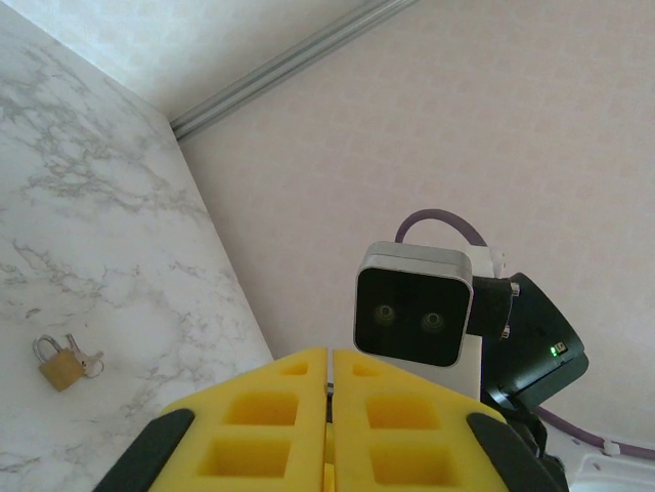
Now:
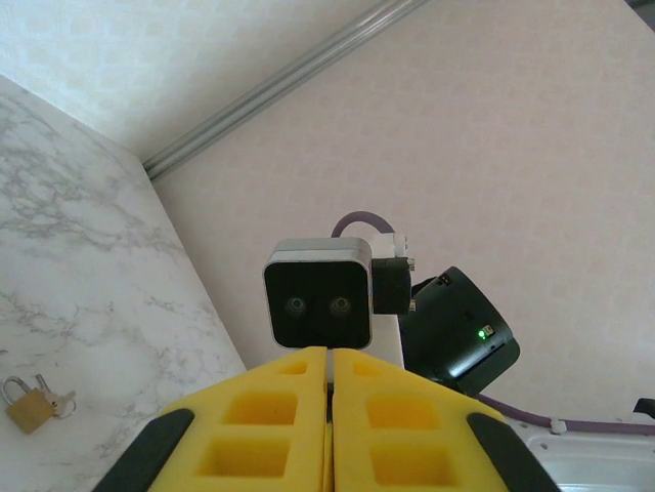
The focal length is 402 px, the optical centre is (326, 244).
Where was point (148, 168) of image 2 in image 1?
[175, 128]
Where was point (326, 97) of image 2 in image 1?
[362, 65]
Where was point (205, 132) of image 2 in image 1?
[234, 94]
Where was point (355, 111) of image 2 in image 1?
[391, 81]
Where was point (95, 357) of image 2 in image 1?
[122, 319]
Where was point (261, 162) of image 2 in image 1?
[290, 129]
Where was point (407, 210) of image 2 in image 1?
[437, 189]
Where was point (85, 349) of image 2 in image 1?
[112, 310]
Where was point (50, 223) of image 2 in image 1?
[81, 183]
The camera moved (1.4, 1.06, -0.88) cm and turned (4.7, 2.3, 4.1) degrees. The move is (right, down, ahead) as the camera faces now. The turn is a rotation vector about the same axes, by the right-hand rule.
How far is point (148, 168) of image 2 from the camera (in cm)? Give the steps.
Same point in image 1: (175, 128)
Lens distortion: small
Corrected for the turn = (175, 128) rotated by (-4.7, -2.3, -4.1) degrees = (153, 173)
Shift in x = 153 - 148 = 5 px, too small to triangulate
Depth ~ 81.6 cm
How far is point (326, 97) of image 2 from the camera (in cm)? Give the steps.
Same point in image 1: (362, 65)
Lens distortion: small
Corrected for the turn = (362, 65) rotated by (-4.7, -2.3, -4.1) degrees = (334, 102)
Shift in x = 334 - 326 = 8 px, too small to triangulate
Depth ~ 80.7 cm
